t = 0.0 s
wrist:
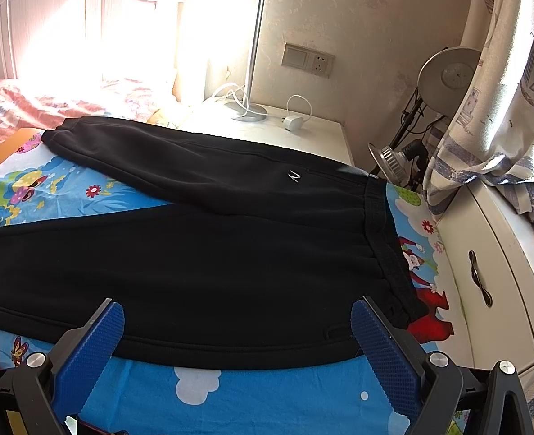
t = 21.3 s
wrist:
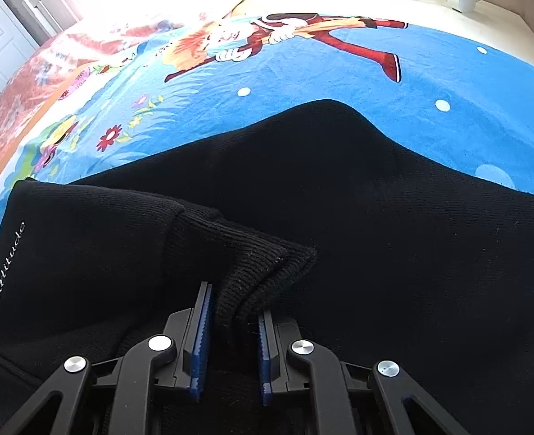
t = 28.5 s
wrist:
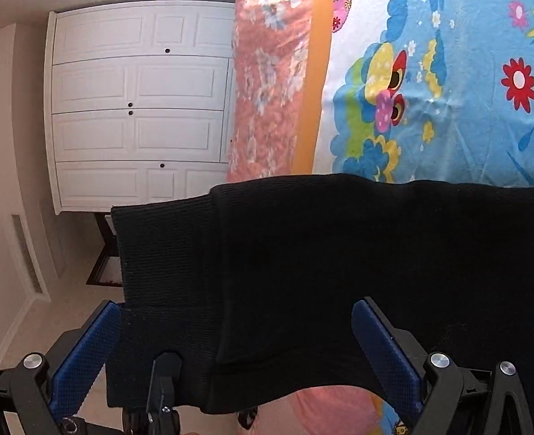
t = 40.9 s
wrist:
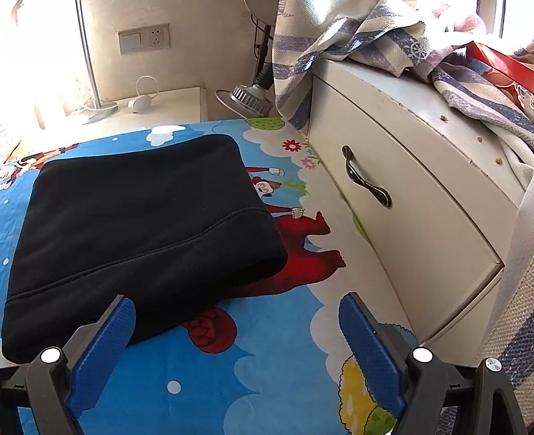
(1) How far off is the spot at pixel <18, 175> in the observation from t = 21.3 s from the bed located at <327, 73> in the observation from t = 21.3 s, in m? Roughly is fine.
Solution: Around 0.51 m.
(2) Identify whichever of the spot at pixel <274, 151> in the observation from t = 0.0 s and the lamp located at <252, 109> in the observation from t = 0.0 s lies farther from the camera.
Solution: I'd go with the lamp located at <252, 109> in the observation from t = 0.0 s.
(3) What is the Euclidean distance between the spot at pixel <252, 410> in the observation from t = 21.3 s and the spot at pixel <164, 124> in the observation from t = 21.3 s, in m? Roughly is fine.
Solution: Around 0.24 m, point to point.
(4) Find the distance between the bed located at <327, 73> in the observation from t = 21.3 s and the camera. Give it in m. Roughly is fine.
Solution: Estimated at 0.22 m.
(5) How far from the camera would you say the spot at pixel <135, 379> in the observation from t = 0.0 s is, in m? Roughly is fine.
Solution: Depth: 0.25 m.
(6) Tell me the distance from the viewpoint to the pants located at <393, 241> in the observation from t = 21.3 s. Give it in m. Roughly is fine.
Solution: Depth: 0.11 m.
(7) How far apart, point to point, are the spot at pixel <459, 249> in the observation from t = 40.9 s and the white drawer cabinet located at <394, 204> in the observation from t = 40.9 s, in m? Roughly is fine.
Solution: That's roughly 0.11 m.
